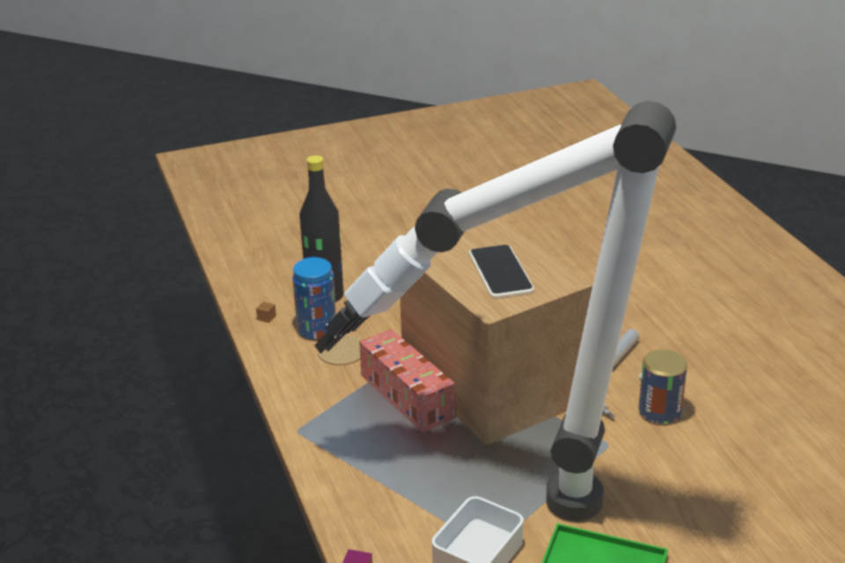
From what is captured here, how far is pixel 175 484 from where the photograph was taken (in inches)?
119.90

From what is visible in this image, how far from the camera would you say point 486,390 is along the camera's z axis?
199.3 cm

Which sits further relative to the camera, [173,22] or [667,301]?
[173,22]

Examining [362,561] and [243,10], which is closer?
[362,561]

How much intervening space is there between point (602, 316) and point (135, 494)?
5.557 feet

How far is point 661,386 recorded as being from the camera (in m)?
2.042

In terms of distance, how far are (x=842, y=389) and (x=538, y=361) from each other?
568 millimetres

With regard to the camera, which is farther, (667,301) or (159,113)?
(159,113)

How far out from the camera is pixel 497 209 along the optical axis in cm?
171.1

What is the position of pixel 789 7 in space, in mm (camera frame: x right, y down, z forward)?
(1237, -923, 4138)

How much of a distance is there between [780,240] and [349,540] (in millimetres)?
1229

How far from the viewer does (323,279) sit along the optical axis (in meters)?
2.255

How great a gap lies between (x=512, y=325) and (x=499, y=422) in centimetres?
18.8

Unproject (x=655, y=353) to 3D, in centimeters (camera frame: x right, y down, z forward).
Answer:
(39.3, 12.1, 207.6)

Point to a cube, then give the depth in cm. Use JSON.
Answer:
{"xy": [266, 312], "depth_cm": 236.0}

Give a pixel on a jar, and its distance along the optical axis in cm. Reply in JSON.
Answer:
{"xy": [313, 296], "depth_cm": 226.3}

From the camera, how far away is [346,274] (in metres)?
2.518

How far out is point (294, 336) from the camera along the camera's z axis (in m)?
2.332

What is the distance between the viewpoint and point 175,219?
4181 millimetres
